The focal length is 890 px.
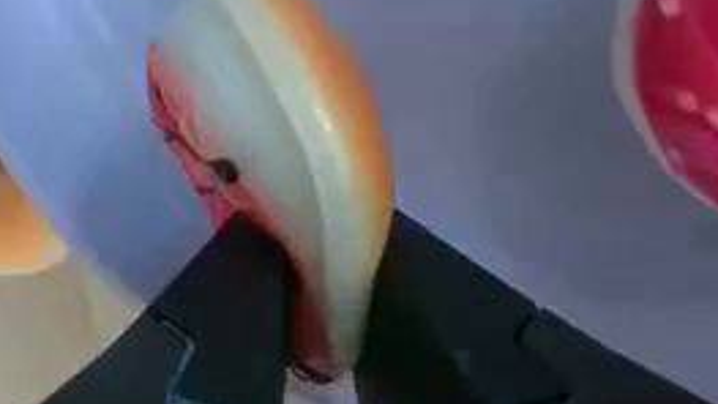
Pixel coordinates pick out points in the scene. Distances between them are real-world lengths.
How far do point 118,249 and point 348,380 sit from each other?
0.046 meters

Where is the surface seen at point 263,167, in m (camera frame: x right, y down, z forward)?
(-0.010, -0.004, 0.091)

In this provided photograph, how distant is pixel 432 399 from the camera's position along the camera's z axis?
75 mm

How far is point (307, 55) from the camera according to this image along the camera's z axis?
3.53 inches

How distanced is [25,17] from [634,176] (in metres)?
0.095

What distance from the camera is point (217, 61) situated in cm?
9.2

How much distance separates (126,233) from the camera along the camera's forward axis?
13.1 centimetres

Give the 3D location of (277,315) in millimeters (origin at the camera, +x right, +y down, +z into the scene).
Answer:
(-7, 9, 76)

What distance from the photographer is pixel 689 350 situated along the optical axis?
12.2 centimetres

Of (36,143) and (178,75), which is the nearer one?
(178,75)

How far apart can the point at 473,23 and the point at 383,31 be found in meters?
0.014

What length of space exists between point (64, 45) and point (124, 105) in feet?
0.046

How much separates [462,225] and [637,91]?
0.038 m

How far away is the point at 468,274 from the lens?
85mm

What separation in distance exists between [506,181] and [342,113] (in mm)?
50

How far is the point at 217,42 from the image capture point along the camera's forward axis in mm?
92

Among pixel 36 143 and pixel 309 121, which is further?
pixel 36 143

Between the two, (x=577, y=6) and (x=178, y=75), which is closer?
(x=178, y=75)

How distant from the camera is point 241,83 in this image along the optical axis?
0.091 m

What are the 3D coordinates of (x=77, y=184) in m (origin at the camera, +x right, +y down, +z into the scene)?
(-0.043, -0.003, 0.133)

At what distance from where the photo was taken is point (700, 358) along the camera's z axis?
0.399ft
